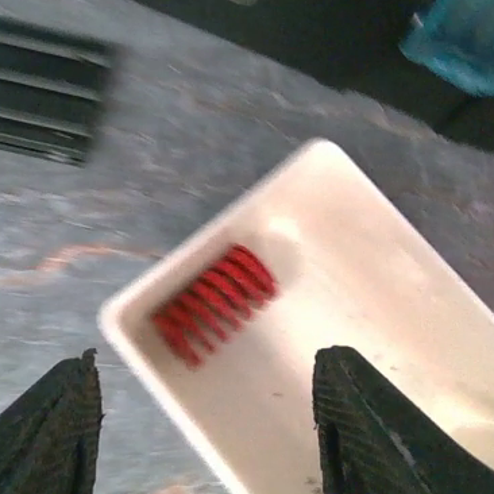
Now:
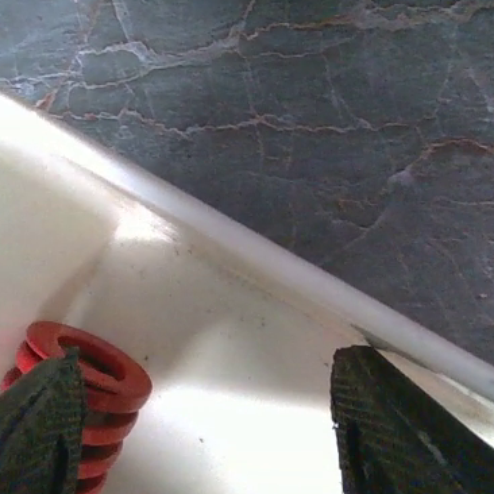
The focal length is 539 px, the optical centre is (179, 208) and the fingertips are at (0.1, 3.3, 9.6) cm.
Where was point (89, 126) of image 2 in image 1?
[246, 121]
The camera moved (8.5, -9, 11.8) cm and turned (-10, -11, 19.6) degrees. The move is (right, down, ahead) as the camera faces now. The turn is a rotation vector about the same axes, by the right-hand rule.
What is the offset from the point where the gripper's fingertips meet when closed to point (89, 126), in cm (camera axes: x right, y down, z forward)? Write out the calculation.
In image 1: (246, 121)
Lens distortion: small
Without the rotation = (246, 121) rotated by (10, 11, -19.6) degrees = (305, -21)
Parallax in x = 305 - 89 = 216 px
Pixels from centre = 305 - 179 = 126 px
Depth = (focal length * move right - pixels from centre * move ahead) / parallax = (539 * 8.5 - 126 * 11.8) / 216 = (4581.5 - 1486.8) / 216 = 3094.7 / 216 = 14.3 cm
Right of the camera = (x - centre x) * depth / focal length = (89 - 179) * 14.3 / 539 = -2.4 cm
Down from the camera = (y - centre y) * depth / focal length = (126 - 208) * 14.3 / 539 = -2.2 cm
From the fingertips = (right, down, depth) - fingertips = (-2.4, -2.2, 14.3) - (0.1, 3.3, 9.6) = (-2.5, -5.5, 4.7) cm
Is that point where the fingertips would close? no
